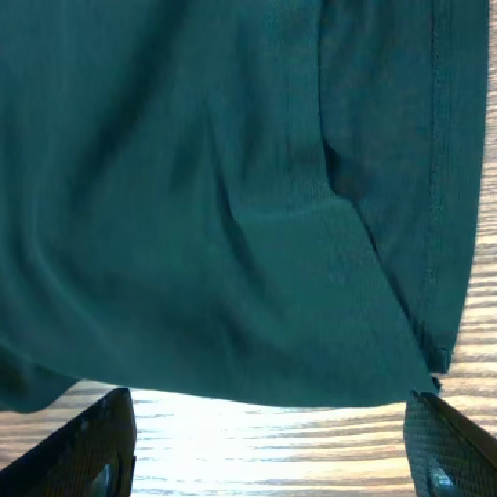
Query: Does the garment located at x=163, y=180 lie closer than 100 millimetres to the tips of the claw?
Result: no
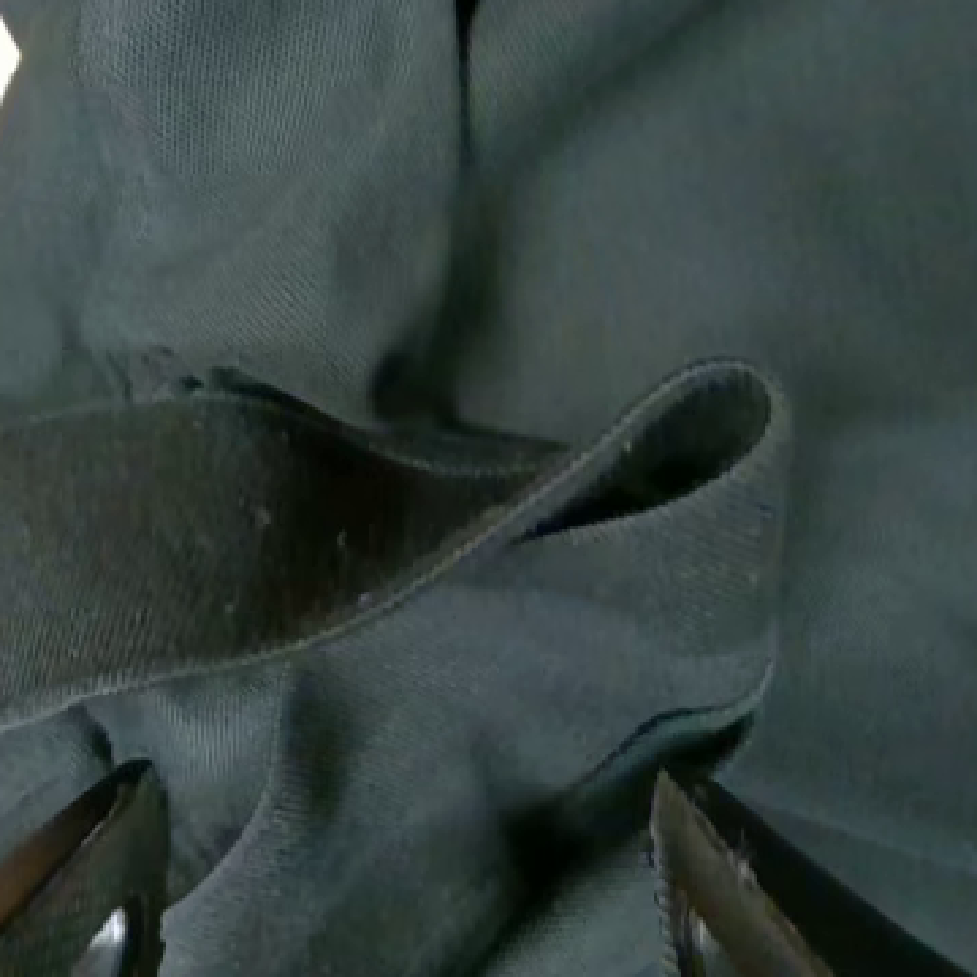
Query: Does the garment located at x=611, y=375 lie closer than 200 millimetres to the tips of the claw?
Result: yes
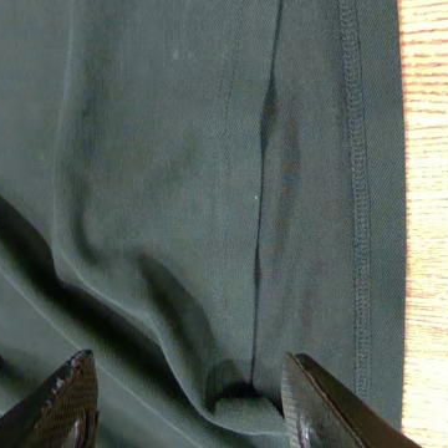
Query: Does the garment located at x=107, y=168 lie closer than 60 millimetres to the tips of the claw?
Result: no
